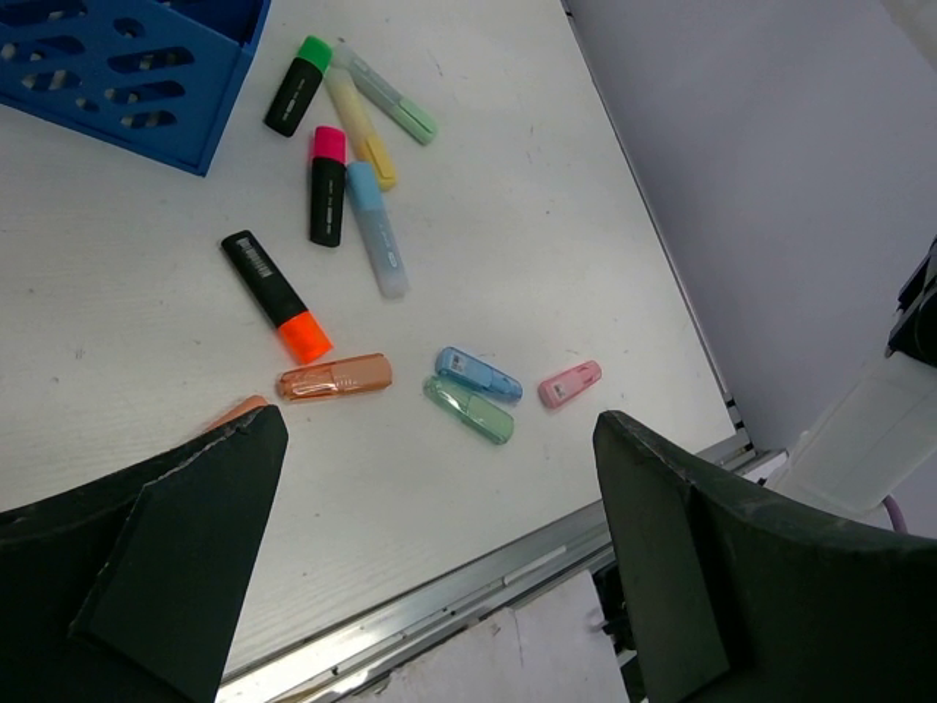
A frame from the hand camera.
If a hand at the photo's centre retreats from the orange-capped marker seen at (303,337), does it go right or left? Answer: Right.
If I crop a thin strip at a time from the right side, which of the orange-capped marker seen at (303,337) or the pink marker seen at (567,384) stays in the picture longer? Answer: The orange-capped marker.
